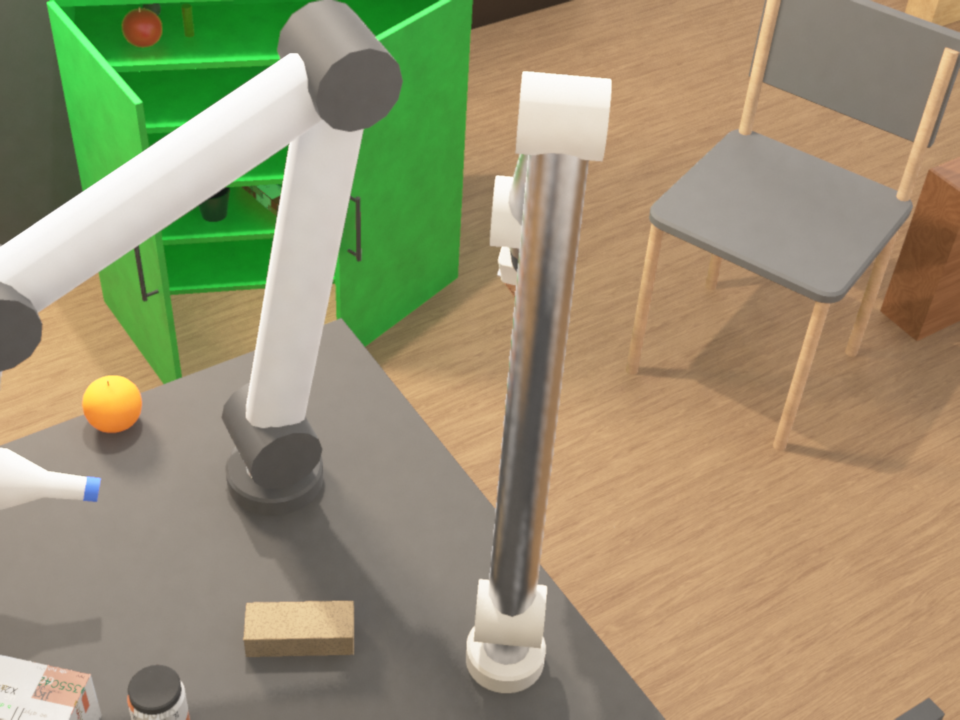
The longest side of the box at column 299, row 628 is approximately 0.14 m.
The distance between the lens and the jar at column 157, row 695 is 1.55 m.
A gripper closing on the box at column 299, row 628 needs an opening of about 0.07 m.
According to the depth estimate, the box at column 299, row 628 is 1.71 m from the camera.
